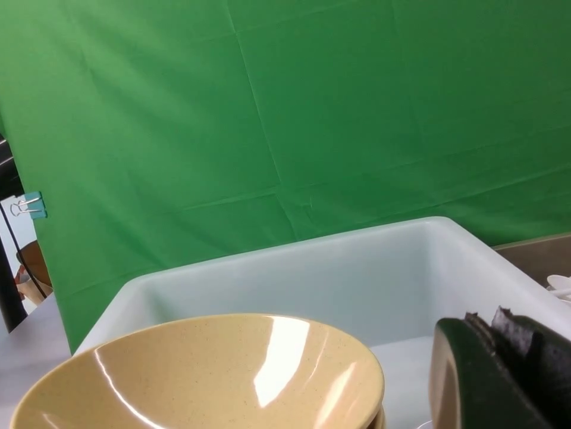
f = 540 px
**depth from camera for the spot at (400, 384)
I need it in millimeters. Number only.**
583

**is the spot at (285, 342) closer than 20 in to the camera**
Yep

